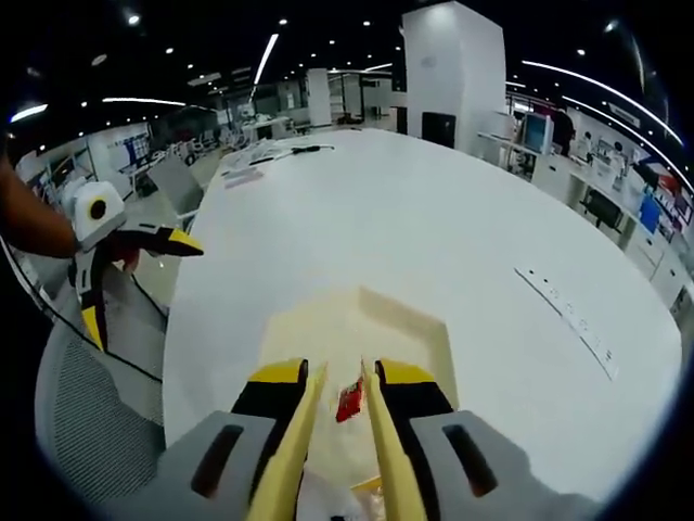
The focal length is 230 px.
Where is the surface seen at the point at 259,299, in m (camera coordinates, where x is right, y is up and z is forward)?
(-0.123, -0.055, 0.319)

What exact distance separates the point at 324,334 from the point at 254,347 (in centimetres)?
9.1

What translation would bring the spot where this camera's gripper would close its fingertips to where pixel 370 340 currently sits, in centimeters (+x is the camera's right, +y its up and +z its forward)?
(2.0, -3.6, 12.5)

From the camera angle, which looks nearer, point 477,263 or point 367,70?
point 477,263

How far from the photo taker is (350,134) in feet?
4.576

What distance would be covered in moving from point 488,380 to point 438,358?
0.073 m

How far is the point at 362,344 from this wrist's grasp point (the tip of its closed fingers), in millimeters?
129

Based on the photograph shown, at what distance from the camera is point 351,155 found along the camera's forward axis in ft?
2.920

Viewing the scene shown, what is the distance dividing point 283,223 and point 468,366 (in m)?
0.435

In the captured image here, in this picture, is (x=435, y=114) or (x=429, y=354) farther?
(x=435, y=114)

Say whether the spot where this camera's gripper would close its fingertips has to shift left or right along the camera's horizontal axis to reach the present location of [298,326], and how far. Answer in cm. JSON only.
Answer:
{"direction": "left", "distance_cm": 6.4}

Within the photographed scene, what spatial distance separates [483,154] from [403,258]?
9.764ft

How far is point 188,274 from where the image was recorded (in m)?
0.373

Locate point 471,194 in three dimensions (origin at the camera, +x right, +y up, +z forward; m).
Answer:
(0.362, 0.189, 0.559)

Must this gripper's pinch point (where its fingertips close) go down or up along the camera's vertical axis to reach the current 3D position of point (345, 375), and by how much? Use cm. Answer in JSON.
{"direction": "down", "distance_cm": 6.5}

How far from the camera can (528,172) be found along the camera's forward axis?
7.418 feet

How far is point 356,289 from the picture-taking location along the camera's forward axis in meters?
0.280

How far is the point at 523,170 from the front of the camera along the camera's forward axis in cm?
233.2

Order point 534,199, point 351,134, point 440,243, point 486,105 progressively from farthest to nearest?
point 486,105 > point 351,134 > point 534,199 > point 440,243

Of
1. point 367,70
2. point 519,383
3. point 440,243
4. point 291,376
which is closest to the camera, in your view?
point 291,376

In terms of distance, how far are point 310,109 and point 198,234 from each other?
5.987m

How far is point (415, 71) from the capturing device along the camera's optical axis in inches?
85.93

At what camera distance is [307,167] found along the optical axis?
2.618ft

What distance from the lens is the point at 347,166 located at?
2.539 ft

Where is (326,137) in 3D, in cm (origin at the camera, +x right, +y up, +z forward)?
(-10.7, 80.2, 132.7)

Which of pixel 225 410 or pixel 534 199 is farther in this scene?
pixel 534 199

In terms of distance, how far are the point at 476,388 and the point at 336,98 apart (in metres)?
6.563
